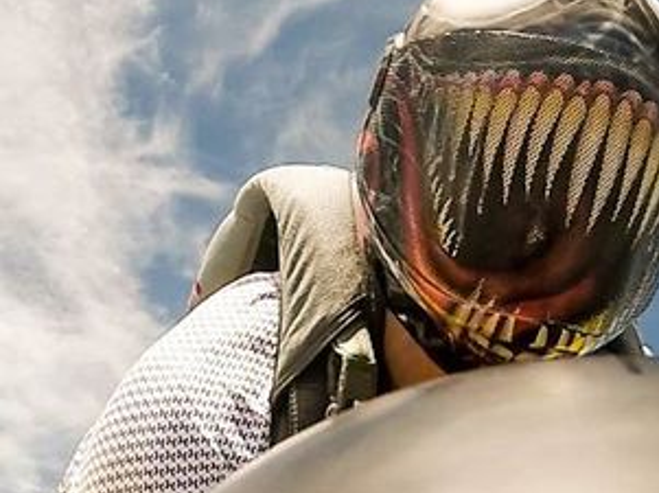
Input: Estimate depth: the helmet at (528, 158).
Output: 5.1 feet
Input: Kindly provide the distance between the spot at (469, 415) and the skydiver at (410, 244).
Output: 1.8 feet
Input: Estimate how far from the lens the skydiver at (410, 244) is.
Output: 5.2 feet
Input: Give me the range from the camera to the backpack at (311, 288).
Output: 5.1 feet
